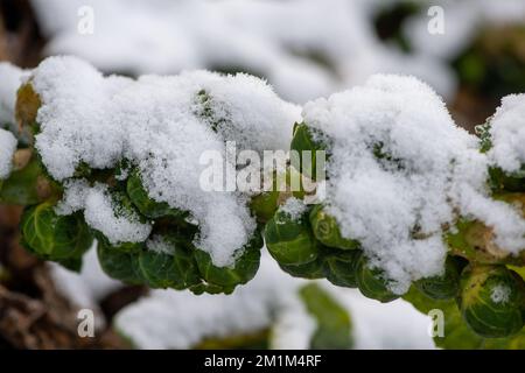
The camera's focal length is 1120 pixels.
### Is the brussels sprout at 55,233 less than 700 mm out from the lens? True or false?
true

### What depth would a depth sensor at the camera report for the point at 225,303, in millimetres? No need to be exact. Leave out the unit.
701

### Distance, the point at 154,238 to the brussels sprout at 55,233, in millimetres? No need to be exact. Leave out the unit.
44

